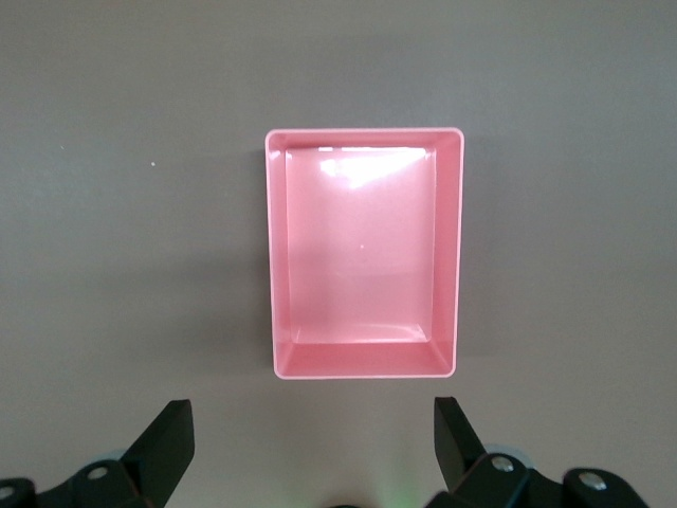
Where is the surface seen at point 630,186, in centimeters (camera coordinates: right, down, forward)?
(42.6, -10.1, 59.5)

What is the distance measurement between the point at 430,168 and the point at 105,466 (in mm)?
554

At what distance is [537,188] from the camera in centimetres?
59.6

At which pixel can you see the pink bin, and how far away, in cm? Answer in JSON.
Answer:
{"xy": [365, 249], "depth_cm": 61.4}

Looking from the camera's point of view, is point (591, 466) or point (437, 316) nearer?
point (437, 316)

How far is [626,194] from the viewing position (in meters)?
0.597

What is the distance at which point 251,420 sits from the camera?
2.167ft

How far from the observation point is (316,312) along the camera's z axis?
63.2 centimetres

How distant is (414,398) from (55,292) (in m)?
0.583

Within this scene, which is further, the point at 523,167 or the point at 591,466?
the point at 591,466

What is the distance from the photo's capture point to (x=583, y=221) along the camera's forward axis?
60.5 centimetres

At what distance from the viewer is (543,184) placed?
59.5 cm

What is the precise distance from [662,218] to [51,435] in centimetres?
101.9

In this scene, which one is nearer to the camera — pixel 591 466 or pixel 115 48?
pixel 115 48

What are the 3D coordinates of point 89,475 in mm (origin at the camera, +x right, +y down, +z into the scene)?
(-63, 55, 101)

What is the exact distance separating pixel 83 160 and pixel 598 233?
0.767 meters

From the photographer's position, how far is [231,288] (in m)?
0.623

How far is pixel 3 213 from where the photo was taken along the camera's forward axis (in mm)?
603
